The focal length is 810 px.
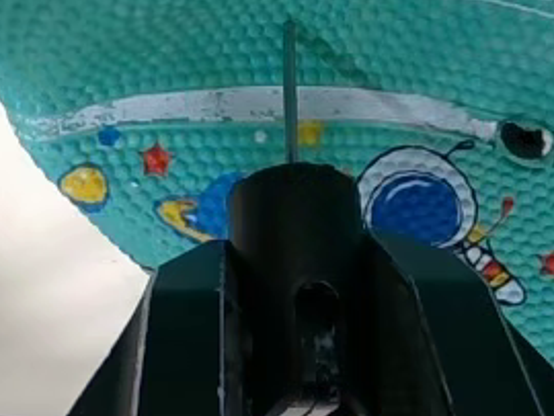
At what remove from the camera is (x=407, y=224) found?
12.3 centimetres

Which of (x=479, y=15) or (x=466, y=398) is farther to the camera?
(x=479, y=15)

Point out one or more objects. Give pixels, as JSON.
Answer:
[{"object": "needle", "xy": [290, 85]}]

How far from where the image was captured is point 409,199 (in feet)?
0.40

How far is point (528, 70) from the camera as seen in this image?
0.351 feet

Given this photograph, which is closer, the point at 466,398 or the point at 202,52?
the point at 466,398

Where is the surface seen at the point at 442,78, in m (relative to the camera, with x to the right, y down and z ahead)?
(0.023, -0.018, 0.113)

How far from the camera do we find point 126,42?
0.11 meters

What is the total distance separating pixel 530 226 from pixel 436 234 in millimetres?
14

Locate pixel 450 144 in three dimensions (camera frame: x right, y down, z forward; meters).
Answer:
(0.025, -0.009, 0.117)

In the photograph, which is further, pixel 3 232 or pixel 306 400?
pixel 3 232

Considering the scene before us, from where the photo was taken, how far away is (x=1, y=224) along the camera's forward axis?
0.20 m

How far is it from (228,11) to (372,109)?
25mm

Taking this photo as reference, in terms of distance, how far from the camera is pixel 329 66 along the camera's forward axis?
113 mm

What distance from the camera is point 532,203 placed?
0.12 meters

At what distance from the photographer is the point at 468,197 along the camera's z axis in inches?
4.74
